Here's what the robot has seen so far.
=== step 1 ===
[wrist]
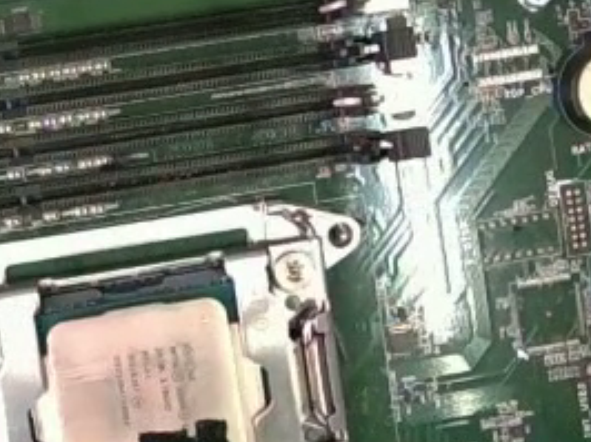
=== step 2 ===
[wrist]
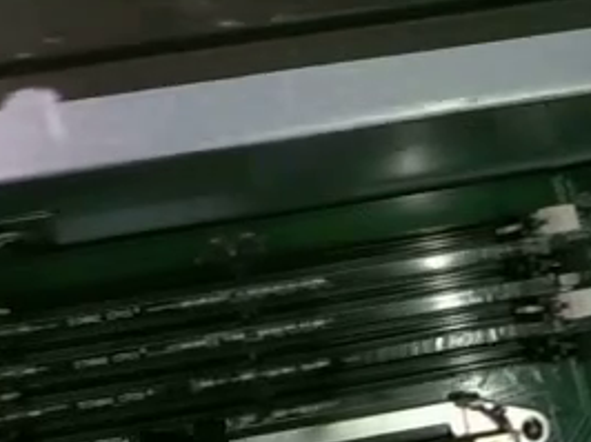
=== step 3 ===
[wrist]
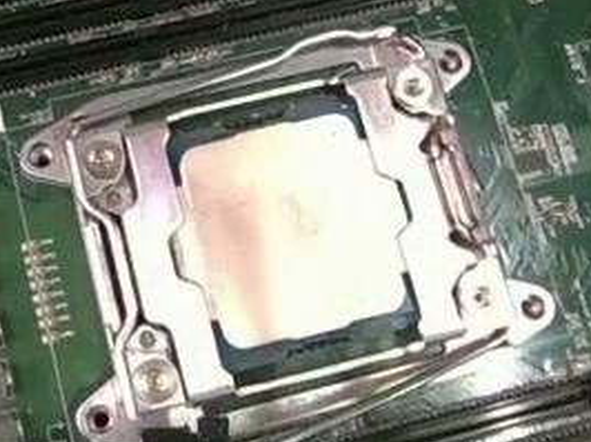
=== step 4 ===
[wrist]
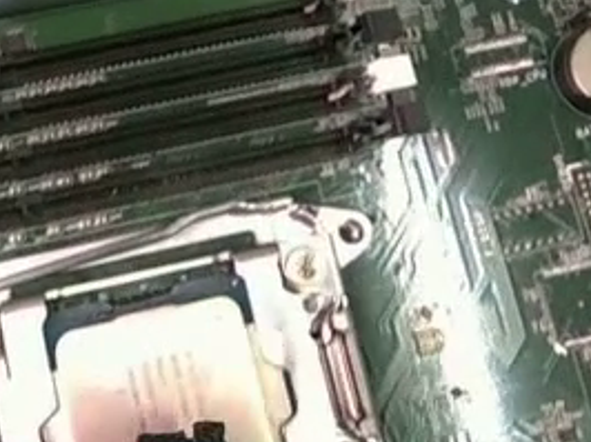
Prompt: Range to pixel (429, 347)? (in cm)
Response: 19.8 centimeters

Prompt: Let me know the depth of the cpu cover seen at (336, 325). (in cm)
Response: 18.7 centimeters

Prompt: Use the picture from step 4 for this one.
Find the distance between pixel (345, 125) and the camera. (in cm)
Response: 19.4 centimeters

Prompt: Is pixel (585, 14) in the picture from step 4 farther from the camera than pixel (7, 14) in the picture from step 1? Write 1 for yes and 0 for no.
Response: 1

